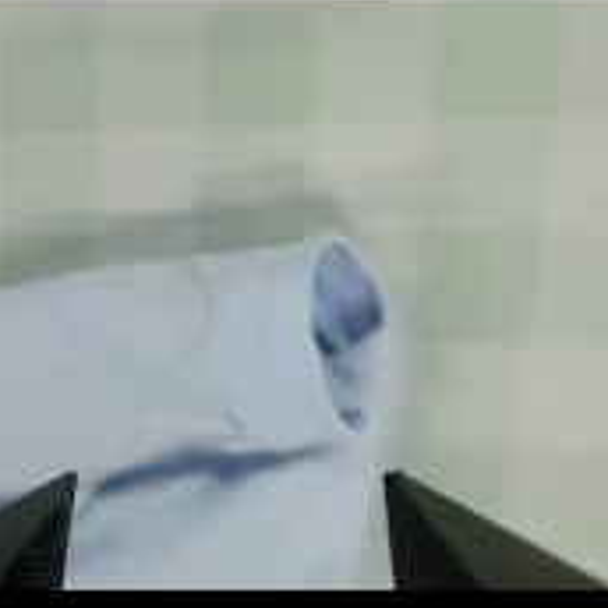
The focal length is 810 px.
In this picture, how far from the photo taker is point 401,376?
30.2 centimetres

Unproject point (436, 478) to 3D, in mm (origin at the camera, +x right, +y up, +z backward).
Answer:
(49, -65, -306)

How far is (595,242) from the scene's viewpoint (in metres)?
0.288

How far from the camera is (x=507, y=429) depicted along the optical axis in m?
0.300

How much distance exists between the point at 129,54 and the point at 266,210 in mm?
78

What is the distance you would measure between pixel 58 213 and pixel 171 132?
0.056m

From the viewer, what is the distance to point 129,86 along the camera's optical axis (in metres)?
0.303

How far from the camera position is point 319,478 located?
309 millimetres

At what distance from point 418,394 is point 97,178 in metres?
0.147

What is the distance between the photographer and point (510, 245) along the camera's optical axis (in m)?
0.292

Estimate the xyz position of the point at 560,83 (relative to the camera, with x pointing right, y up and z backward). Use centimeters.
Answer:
(8.4, 7.3, -28.2)

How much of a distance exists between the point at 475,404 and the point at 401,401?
0.086 ft

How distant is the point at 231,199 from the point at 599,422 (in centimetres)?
15.3

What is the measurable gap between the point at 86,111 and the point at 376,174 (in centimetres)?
11.3

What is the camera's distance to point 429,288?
0.297 meters

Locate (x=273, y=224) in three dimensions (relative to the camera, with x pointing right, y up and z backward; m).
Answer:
(-0.011, 0.029, -0.302)

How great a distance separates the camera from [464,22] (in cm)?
28.4

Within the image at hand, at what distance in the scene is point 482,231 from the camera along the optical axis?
11.51 inches
